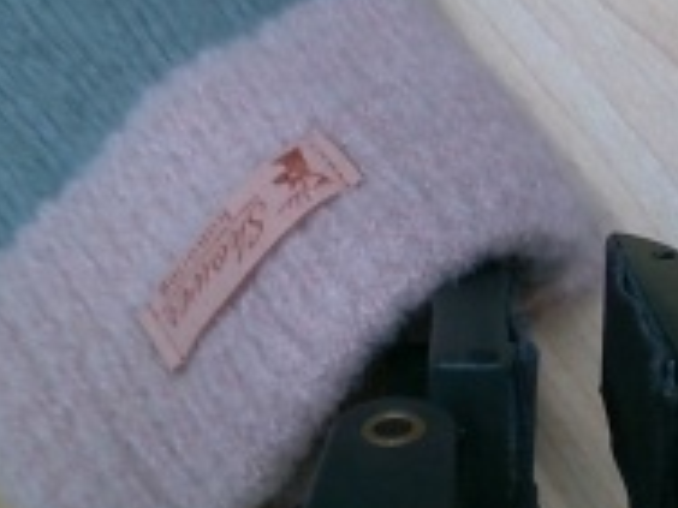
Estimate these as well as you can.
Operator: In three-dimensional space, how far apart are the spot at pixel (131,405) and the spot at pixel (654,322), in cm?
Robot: 7.7 cm.
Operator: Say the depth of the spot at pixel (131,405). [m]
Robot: 0.120 m.
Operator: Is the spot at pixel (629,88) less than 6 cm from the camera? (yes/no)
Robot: No.
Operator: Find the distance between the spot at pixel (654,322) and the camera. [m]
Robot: 0.075 m.
